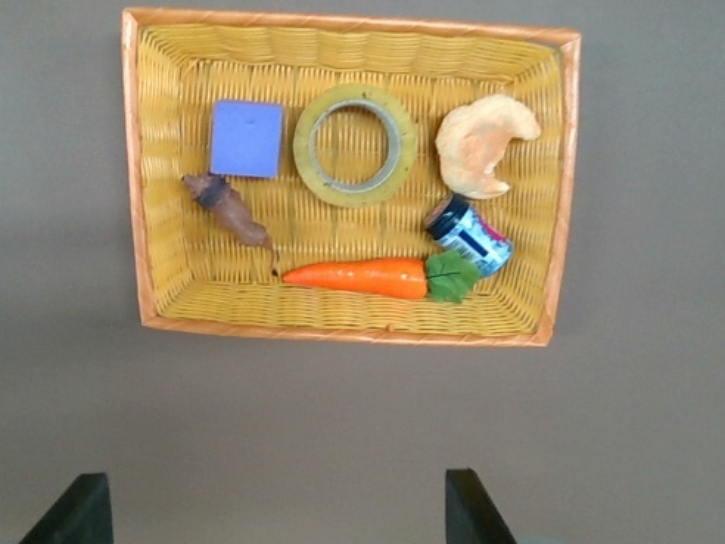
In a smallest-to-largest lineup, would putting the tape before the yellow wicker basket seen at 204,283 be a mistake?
no
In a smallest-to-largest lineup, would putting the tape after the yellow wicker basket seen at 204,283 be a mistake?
yes
